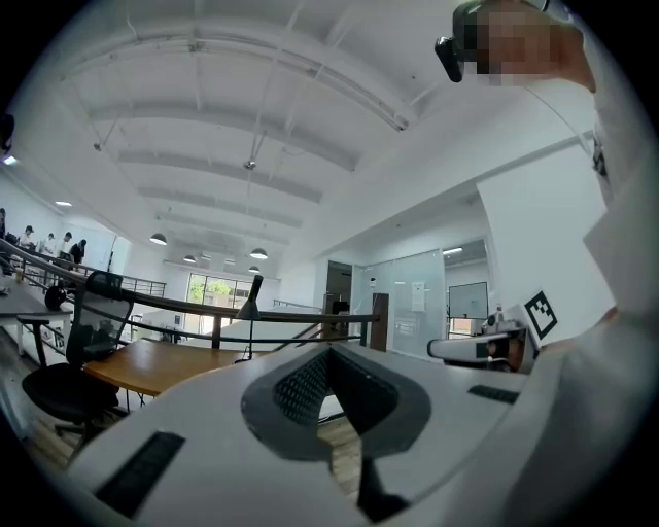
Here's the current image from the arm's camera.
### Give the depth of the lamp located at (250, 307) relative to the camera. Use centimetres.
About 78.2 centimetres.

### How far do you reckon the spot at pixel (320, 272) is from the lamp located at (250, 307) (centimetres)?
About 354.3 centimetres.

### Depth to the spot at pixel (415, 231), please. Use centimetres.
About 353.2 centimetres.

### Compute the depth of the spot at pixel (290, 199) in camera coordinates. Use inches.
About 162.0 inches.

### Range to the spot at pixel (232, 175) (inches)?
About 120.0 inches.

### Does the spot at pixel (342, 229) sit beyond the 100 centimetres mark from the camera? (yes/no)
Yes.

